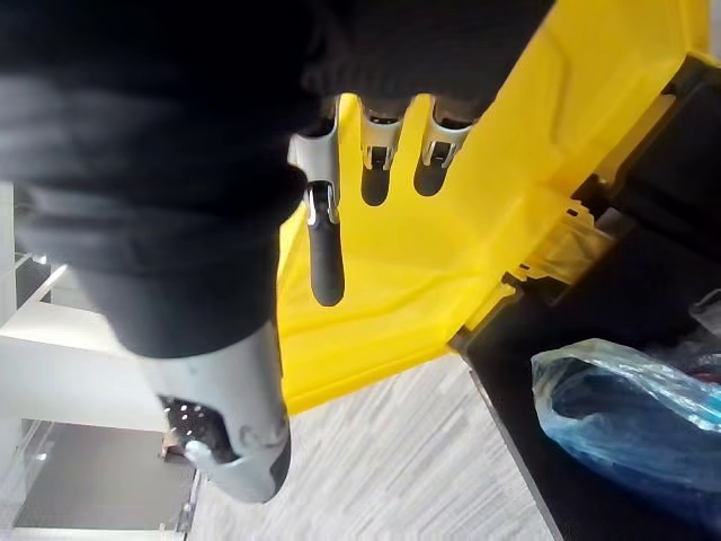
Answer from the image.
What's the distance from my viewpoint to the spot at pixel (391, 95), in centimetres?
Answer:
about 6.9 centimetres
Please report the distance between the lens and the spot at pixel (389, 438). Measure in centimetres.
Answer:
about 116.3 centimetres
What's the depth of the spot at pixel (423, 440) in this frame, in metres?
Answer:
about 1.009 metres
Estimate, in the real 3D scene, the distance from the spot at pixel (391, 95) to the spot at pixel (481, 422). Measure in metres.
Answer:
about 0.918 metres
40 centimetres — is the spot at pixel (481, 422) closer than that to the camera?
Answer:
no
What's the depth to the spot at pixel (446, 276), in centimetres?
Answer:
about 32.5 centimetres
